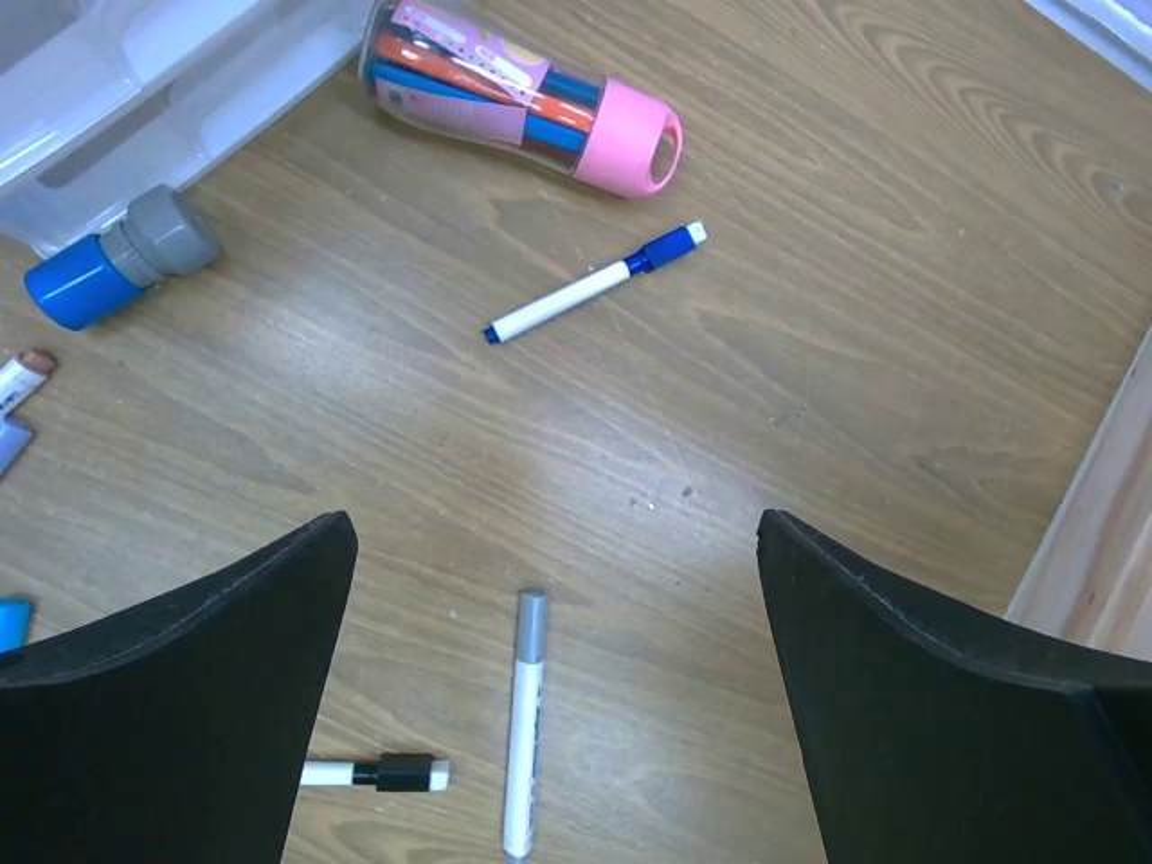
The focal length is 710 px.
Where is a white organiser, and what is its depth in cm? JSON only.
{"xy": [126, 94], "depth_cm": 22.8}
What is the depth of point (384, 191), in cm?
31.1
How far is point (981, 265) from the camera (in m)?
0.364
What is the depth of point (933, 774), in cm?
7.6
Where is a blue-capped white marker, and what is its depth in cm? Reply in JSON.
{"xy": [657, 252], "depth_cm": 32.1}
